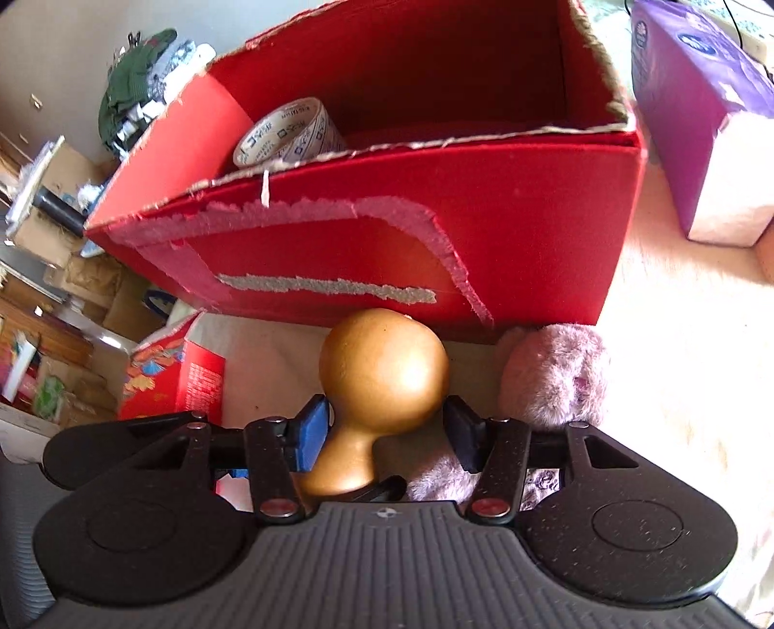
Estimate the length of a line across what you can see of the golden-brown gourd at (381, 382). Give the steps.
Actual span ~ 6.5 cm
Edges: (364, 486), (394, 311)
Span in pixels = sqrt((394 - 364)**2 + (486 - 311)**2) = 178 px
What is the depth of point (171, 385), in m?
0.194
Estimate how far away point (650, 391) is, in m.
0.137
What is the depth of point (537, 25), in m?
0.155
